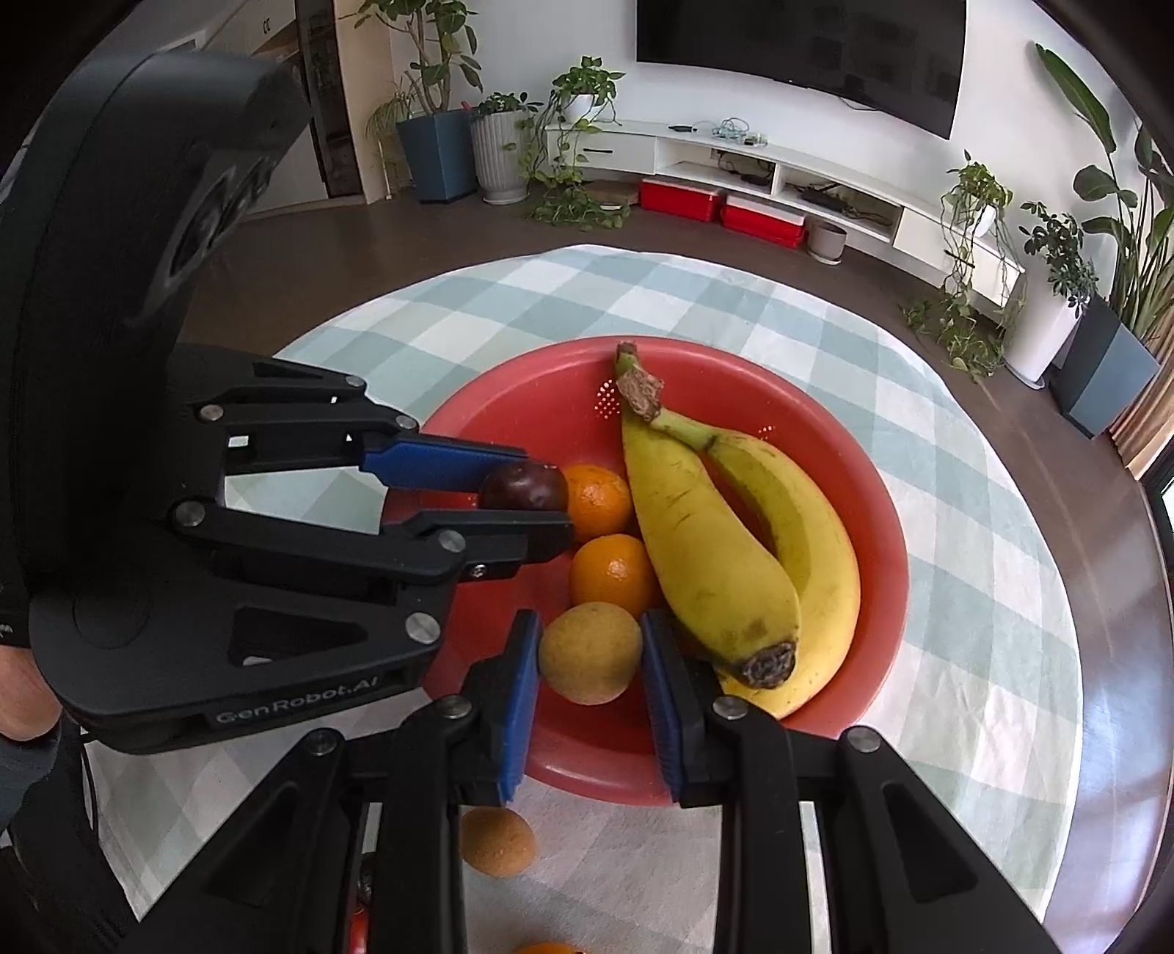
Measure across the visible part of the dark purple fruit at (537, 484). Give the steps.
Actual size ~ 2.7 cm
Edges: (483, 483), (567, 486)
Apparent size = sqrt((567 - 483)**2 + (486 - 483)**2) = 84 px
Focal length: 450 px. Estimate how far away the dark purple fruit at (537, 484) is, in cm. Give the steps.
Distance from the camera = focal length * actual size / apparent size = 450 * 2.7 / 84 = 14.5 cm
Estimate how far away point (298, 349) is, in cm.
31.5
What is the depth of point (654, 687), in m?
0.10
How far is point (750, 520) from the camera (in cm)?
18.0
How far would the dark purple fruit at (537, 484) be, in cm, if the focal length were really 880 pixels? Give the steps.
Distance from the camera = focal length * actual size / apparent size = 880 * 2.7 / 84 = 28.3 cm
